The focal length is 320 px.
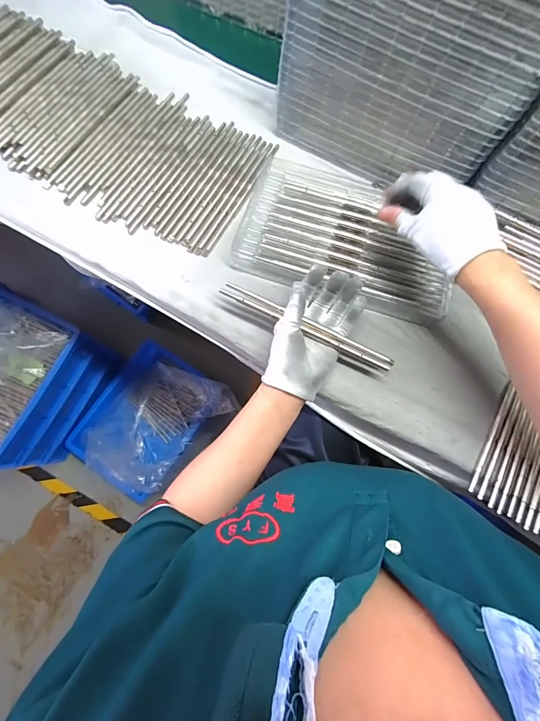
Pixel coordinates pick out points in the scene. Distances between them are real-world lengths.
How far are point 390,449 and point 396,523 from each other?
0.185m

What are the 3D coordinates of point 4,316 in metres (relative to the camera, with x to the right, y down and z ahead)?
(-0.696, -0.114, 0.836)

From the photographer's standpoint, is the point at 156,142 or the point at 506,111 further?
the point at 156,142

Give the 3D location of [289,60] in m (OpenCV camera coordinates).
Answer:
(0.024, -0.367, 0.392)

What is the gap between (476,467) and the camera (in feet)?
1.188

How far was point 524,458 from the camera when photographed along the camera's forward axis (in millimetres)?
365

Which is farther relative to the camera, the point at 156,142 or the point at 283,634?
the point at 156,142

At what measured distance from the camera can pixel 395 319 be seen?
0.414 m

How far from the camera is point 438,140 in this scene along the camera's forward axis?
39.0 centimetres

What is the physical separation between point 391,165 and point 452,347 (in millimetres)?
264

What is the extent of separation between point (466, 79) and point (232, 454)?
1.526 feet

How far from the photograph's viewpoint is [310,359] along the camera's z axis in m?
0.361

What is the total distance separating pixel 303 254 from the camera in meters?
0.416

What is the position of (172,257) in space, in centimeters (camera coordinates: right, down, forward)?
(-12.9, -13.5, 42.2)

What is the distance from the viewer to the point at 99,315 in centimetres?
101.5

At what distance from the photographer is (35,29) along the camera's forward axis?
0.474m

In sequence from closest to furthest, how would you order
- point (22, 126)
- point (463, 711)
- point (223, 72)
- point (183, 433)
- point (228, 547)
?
point (463, 711)
point (228, 547)
point (22, 126)
point (223, 72)
point (183, 433)

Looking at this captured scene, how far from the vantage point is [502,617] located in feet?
0.474

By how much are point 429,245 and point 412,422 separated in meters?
0.196

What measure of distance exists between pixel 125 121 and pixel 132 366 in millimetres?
733

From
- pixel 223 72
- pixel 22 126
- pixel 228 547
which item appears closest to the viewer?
pixel 228 547

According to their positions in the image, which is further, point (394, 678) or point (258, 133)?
point (258, 133)

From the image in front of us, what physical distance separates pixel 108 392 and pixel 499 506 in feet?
3.312
